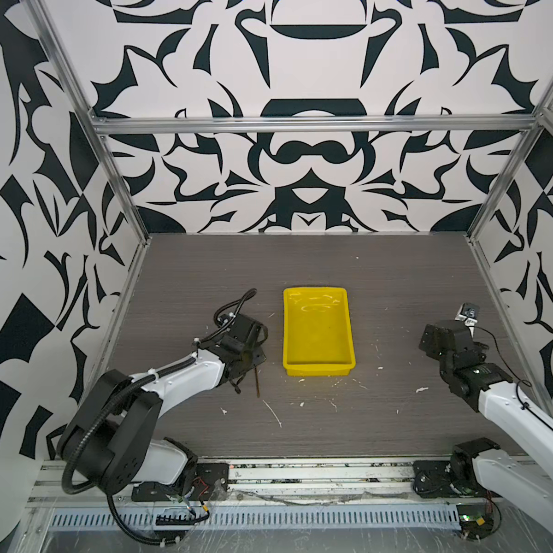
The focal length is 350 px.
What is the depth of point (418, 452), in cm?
79.3
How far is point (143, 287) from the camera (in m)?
1.13
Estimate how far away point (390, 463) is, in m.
0.79
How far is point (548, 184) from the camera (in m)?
0.93
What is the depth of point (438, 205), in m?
1.20
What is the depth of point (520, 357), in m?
0.97
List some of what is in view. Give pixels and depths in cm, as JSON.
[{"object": "white slotted cable duct", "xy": [367, 515], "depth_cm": 71.7}, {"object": "yellow plastic bin", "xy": [318, 338], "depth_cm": 97.1}]
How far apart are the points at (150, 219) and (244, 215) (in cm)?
33.2
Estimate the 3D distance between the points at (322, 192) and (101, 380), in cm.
86.9
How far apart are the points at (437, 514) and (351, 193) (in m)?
0.88
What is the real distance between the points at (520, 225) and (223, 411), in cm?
98.9
